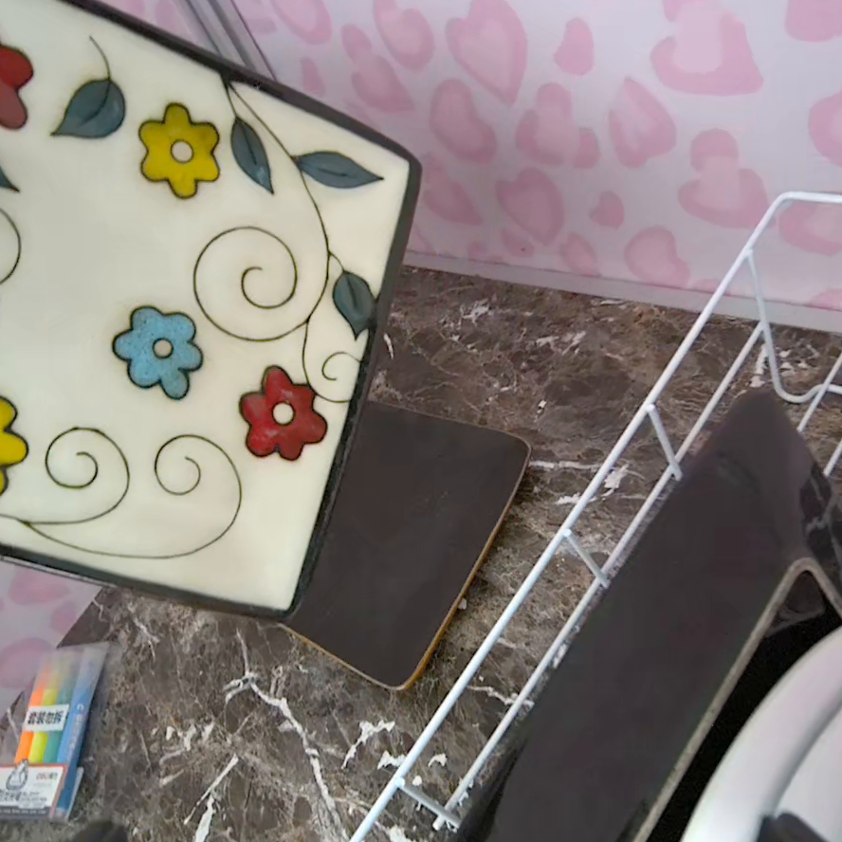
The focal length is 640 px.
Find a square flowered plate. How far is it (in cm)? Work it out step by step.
Location: (173, 217)
Edges: (15, 558), (175, 39)
Size in the image = √((175 − 15)² + (558 − 39)²) = 543 px
Real size ≈ 21.4 cm
Distance from the camera = focal length × real size ÷ size in the image = 640 × 21.4 ÷ 543 = 25.2 cm
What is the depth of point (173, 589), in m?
0.28
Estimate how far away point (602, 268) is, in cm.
59.4
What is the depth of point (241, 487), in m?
0.29
